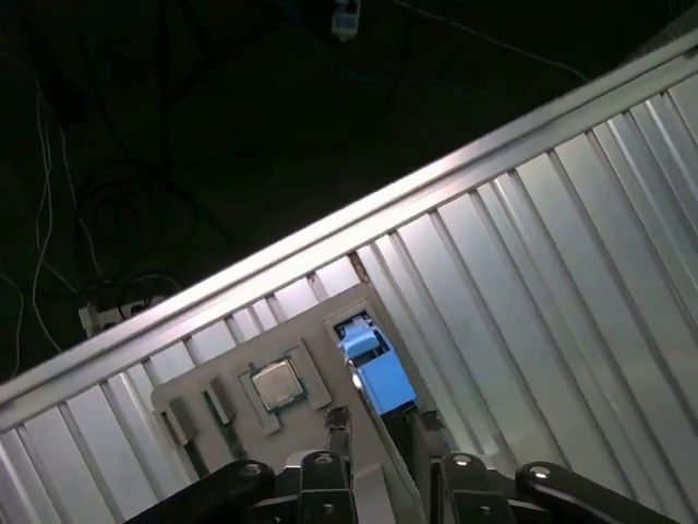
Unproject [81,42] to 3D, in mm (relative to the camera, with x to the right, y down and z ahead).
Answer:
(-736, -619, 1173)

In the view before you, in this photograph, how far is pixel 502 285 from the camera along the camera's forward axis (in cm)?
37.2

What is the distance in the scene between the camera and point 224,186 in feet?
3.887

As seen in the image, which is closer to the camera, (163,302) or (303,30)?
(163,302)

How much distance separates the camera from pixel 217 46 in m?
1.180

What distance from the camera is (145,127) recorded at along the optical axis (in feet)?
3.879

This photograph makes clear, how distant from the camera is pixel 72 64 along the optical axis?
3.856ft

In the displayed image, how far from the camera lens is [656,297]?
0.375 metres

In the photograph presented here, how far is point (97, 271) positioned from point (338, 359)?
108.7 centimetres

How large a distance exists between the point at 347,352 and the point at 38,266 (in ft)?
4.325

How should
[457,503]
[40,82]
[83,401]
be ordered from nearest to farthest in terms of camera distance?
[457,503]
[83,401]
[40,82]

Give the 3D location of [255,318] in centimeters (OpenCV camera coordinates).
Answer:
(-7.9, 4.3, 36.6)

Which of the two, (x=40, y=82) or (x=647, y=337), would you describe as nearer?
(x=647, y=337)

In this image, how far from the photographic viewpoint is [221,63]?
46.55 inches

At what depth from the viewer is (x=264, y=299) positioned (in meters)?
0.367

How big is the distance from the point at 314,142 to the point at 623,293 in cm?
95.4

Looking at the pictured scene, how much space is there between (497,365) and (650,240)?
0.175 metres

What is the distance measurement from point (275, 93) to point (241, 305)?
3.199 ft

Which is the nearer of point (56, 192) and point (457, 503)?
point (457, 503)

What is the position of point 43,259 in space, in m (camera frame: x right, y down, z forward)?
(-0.858, -0.023, 1.198)

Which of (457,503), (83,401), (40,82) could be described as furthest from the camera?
(40,82)

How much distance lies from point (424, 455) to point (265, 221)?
1.105 metres

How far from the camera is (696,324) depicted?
37.5cm
